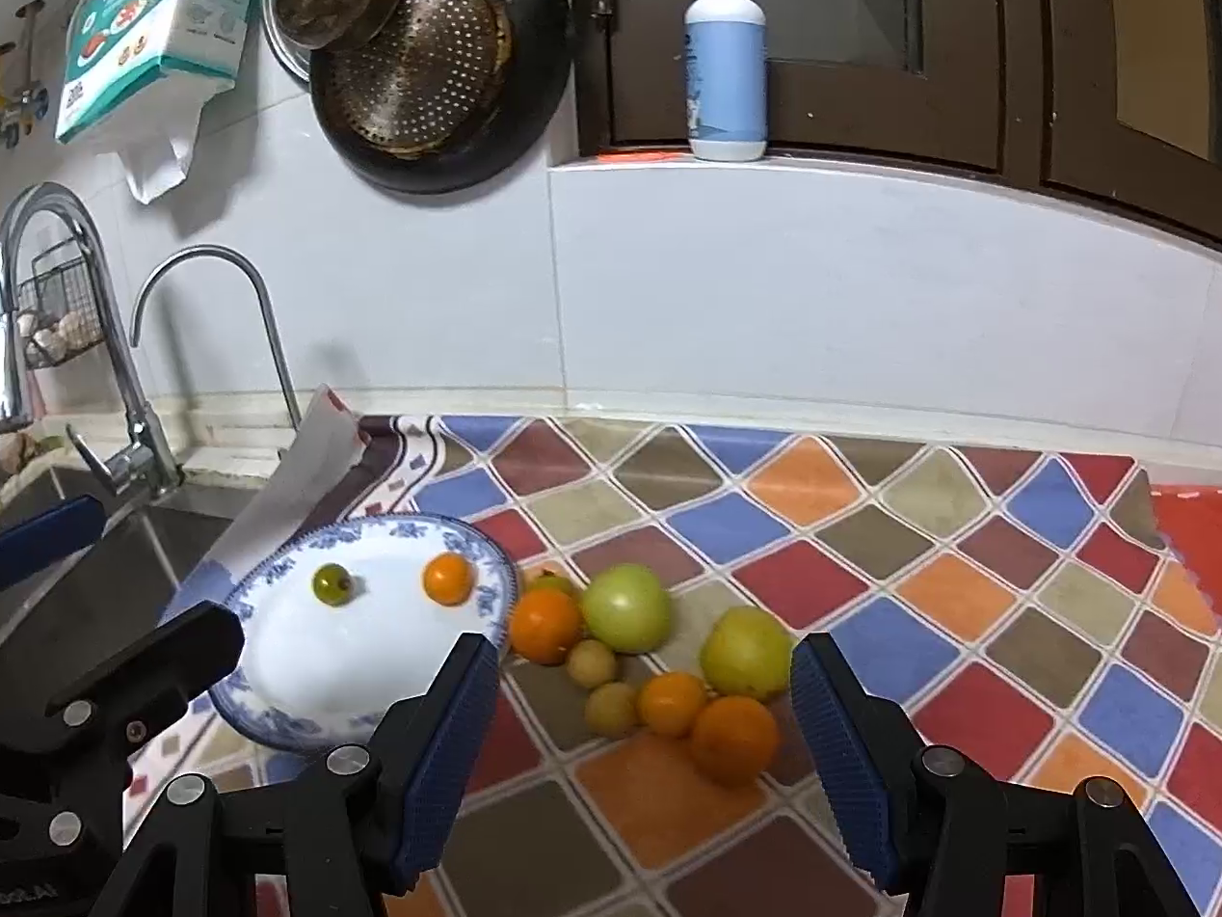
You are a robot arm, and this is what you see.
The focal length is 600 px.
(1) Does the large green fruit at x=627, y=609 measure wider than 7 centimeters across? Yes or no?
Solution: No.
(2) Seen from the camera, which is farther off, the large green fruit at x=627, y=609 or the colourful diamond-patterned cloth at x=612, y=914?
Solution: The large green fruit.
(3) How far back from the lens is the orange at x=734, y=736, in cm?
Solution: 24.6 centimeters.
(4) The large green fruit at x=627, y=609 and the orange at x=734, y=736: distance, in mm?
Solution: 93 millimeters.
